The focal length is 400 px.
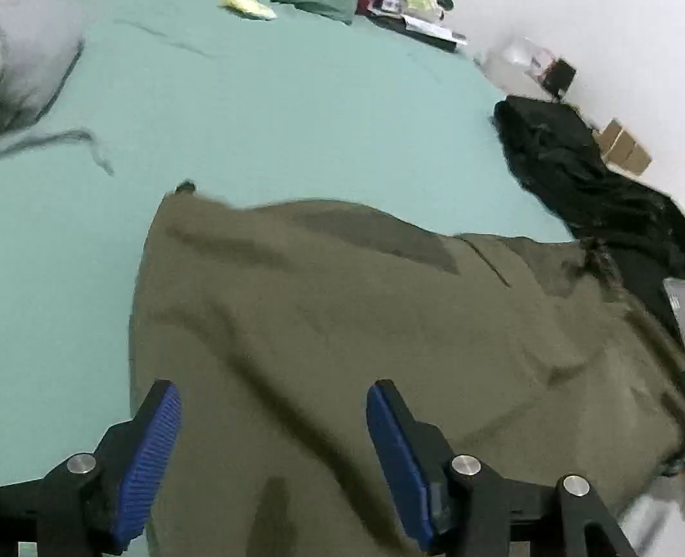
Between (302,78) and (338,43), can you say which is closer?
(302,78)

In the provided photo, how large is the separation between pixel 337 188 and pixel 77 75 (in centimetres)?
36.9

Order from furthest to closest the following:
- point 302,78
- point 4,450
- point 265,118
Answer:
1. point 302,78
2. point 265,118
3. point 4,450

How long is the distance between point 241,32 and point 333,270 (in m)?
0.634

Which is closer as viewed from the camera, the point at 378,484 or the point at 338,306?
the point at 378,484

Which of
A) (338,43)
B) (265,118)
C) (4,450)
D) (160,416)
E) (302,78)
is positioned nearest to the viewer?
(160,416)

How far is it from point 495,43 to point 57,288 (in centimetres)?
244.6

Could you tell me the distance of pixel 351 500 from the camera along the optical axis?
18.1 cm

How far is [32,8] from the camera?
26.0 cm

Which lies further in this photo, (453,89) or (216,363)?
(453,89)

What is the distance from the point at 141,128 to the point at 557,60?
7.690 feet

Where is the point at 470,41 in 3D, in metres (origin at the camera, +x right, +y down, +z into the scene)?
(0.778, -1.318, 1.896)

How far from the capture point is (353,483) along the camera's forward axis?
0.602 ft

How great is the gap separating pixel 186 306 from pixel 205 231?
0.051 metres

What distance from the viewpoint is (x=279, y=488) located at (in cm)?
17.5

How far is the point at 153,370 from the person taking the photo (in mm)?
186

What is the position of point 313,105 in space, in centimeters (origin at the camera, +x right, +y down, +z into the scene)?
(-3.4, -23.9, 51.8)

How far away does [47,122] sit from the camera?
1.017ft

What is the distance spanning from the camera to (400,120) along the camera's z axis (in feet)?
1.964

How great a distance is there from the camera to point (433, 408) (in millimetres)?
229

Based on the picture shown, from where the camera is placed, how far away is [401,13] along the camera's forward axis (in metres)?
1.151

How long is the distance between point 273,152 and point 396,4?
1128mm

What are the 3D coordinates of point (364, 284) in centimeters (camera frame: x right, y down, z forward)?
(1.4, 0.4, 25.5)
